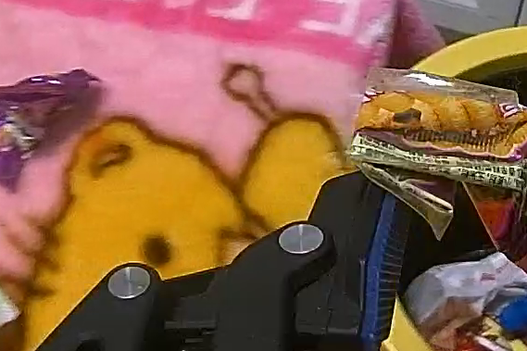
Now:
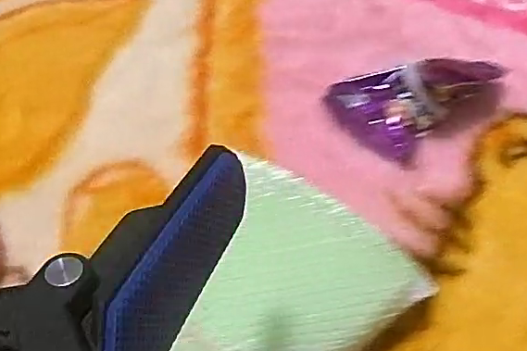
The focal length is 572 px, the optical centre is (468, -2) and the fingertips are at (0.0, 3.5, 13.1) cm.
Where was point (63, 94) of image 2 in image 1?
out of view
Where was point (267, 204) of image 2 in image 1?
out of view
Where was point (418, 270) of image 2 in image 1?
[4, 296]
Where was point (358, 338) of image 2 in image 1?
out of view
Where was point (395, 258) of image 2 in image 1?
out of view
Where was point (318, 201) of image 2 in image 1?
out of view
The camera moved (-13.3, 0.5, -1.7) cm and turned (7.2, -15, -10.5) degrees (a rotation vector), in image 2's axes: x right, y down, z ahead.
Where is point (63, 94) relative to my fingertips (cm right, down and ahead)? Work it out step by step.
Match in image 1: out of view, so can't triangulate
Depth by eye ≈ 22.2 cm
Right of the camera ≈ -19.6 cm
Down from the camera ≈ 4.7 cm
From the fingertips = (right, down, depth) - fingertips = (-19.6, 4.7, 22.2) - (0.0, 3.5, 13.1) = (-19.6, 1.2, 9.1) cm
Between the fingers? no
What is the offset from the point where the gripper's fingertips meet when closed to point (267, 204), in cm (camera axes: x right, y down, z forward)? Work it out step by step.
Match in image 1: out of view, so can't triangulate
Depth by eye ≈ 17.3 cm
Right of the camera ≈ -6.7 cm
Down from the camera ≈ 6.9 cm
From the fingertips = (right, down, depth) - fingertips = (-6.7, 6.9, 17.3) - (0.0, 3.5, 13.1) = (-6.7, 3.4, 4.2) cm
Between the fingers? no
